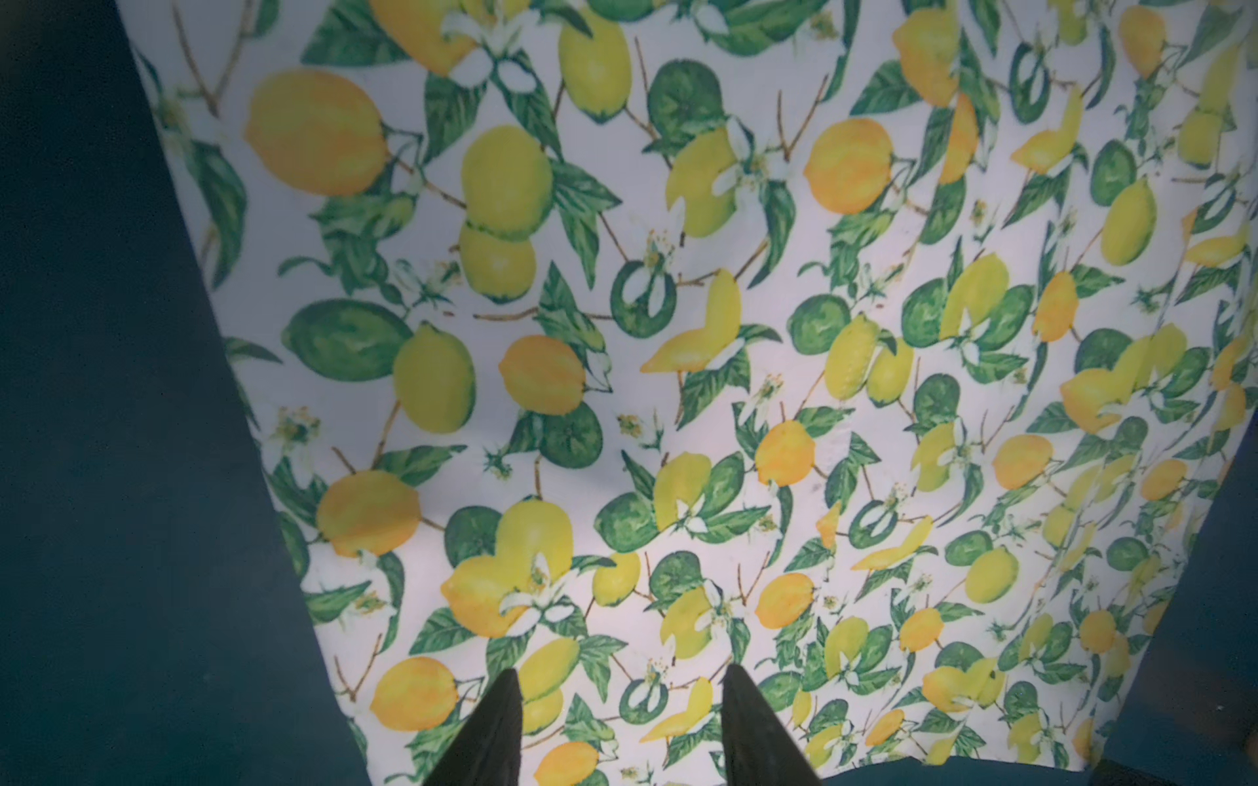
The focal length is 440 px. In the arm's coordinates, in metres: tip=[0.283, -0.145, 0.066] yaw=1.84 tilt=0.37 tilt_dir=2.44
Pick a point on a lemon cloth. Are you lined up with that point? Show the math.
Lemon cloth: at (736, 323)
Going straight down, the gripper lands at: (576, 528)
Gap right in the image ≈ 0.053 m
Gap up in the image ≈ 0.060 m
Image right, in the arm's axes = (cos(yaw), sin(yaw)) = (cos(1.84), sin(1.84)) = (-0.266, 0.964)
Image up, in the arm's axes = (-sin(yaw), cos(yaw)) = (-0.964, -0.266)
Move = gap right × image right + gap up × image up = 0.053 × (-0.266, 0.964) + 0.060 × (-0.964, -0.266) = (-0.072, 0.035) m
Goal = tip + move = (0.283, -0.145) + (-0.072, 0.035) = (0.211, -0.110) m
Length of the move = √((-0.072)² + 0.035²) = 0.080 m
Lined up (within 0.02 m)? 0.080 ≥ 0.02, so no
